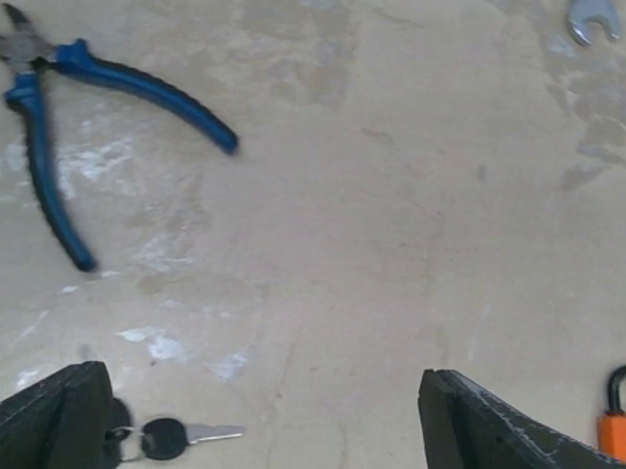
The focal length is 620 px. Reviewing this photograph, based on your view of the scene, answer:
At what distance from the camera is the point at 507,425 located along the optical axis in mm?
100

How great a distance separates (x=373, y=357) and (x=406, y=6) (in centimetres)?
22.4

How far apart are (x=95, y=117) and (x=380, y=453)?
0.819 feet

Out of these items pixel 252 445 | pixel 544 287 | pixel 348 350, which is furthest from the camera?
pixel 544 287

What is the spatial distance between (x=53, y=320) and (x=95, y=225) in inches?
2.22

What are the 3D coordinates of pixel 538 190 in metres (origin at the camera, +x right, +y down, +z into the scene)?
(0.141, -0.027, 0.393)

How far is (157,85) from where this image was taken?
0.346m

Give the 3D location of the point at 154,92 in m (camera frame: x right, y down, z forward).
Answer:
(-0.088, -0.078, 0.347)

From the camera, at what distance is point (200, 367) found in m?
0.333

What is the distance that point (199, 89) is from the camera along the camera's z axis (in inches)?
14.52

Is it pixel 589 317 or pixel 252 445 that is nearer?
pixel 252 445

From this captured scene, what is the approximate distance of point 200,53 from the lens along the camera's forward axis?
14.73 inches

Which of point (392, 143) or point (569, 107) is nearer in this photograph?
point (392, 143)

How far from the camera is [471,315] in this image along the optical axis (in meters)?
0.367

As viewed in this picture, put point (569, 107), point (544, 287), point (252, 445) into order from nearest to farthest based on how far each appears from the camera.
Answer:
point (252, 445), point (544, 287), point (569, 107)

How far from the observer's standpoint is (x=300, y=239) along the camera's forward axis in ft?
1.177

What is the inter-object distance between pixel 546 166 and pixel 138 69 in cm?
25.7

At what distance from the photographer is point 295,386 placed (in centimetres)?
33.9

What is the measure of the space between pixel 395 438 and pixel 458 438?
0.244 m

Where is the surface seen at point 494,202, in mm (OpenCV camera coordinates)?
(111, -19, 386)

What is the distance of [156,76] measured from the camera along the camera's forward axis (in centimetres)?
36.6

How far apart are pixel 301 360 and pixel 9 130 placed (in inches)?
8.18

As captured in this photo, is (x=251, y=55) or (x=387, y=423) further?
(x=251, y=55)
